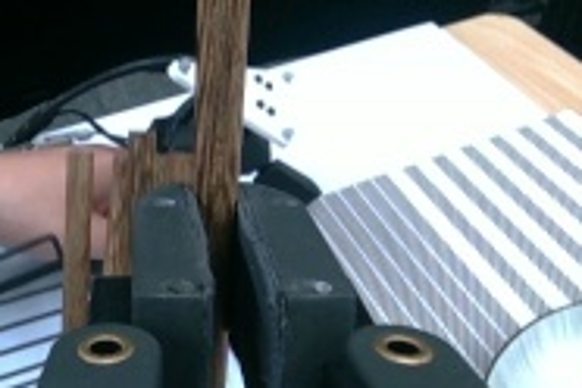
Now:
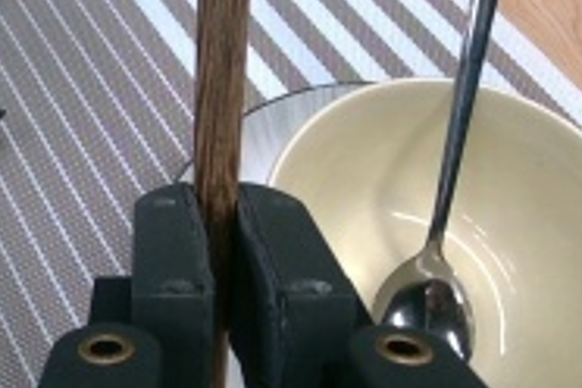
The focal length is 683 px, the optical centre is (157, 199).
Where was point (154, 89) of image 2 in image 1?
[454, 293]
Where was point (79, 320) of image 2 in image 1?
out of view
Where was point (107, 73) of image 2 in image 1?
[410, 274]
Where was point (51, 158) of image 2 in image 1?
hidden
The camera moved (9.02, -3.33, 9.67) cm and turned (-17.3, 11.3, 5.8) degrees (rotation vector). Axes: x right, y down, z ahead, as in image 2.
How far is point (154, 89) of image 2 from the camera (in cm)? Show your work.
Match in image 1: (454, 293)
Lens distortion: small
With the camera's turn undone = (454, 293) rotated by (17.3, -11.3, -5.8) degrees = (303, 63)
Shift in x = 303 - 154 = 149 px
Pixels from centre = 303 - 157 = 146 px
Depth = (focal length × move right - pixels from centre × move ahead) / shift = (683 × 9.02 - 146 × 9.67) / 149 = (6160.66 - 1411.82) / 149 = 4748.84 / 149 = 31.9 cm
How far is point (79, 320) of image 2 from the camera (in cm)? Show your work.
Match in image 1: out of view, so can't triangulate
Depth by eye ≈ 27.2 cm
